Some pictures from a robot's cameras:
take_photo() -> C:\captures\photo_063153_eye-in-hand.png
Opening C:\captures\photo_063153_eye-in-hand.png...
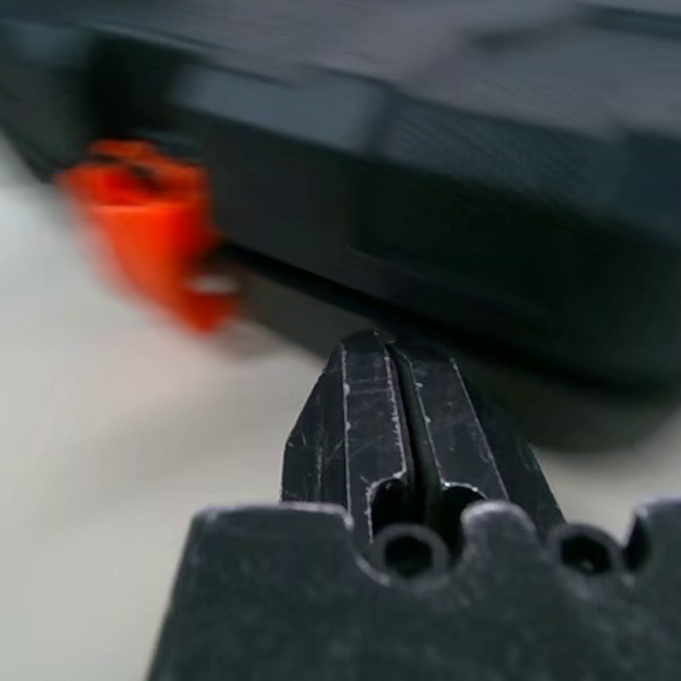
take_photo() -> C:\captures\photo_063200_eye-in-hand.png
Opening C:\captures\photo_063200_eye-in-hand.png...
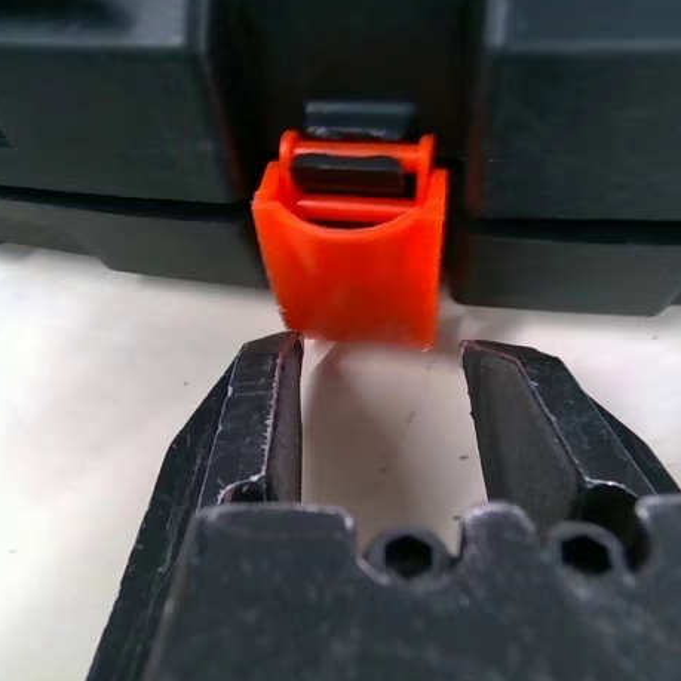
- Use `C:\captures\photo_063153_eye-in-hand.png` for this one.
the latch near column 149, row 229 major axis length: 4.6 centimetres
